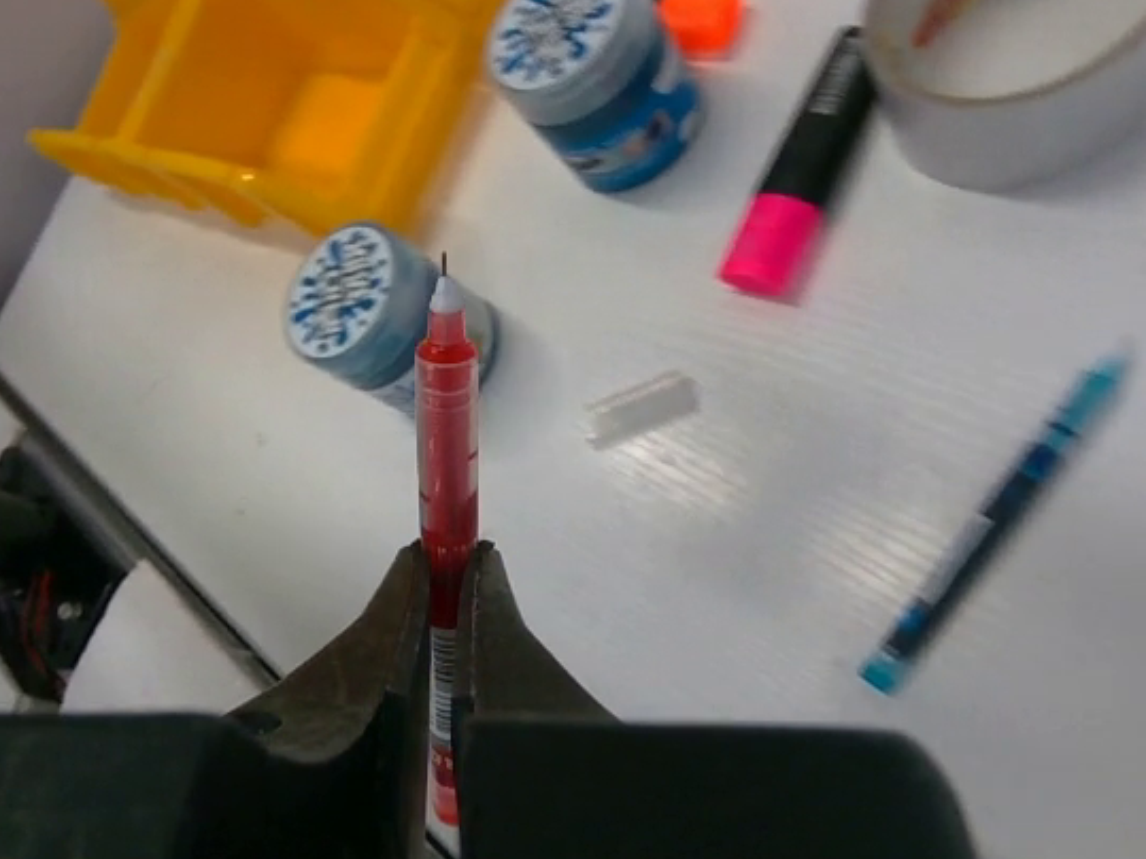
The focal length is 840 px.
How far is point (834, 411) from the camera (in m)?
0.279
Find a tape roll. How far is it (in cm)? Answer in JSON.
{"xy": [991, 145], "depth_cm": 24.9}
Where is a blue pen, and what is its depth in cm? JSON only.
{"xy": [1091, 400], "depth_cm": 23.5}
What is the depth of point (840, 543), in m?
0.267
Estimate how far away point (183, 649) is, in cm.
42.6
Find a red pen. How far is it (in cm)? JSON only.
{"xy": [449, 360], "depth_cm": 12.3}
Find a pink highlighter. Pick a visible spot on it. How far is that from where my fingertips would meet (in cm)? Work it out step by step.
Where the fingertips would meet: at (451, 566), depth ≈ 14.9 cm
Pink highlighter: at (785, 220), depth ≈ 29.2 cm
Forward = object depth - fingertip depth = 29.2 - 14.9 = 14.3 cm
Right of the fingertips ≈ 11.2 cm
Down from the fingertips ≈ -10.3 cm
Distance = √(forward² + right² + down²) = √(14.3² + 11.2² + (-10.3)²) = 20.9 cm
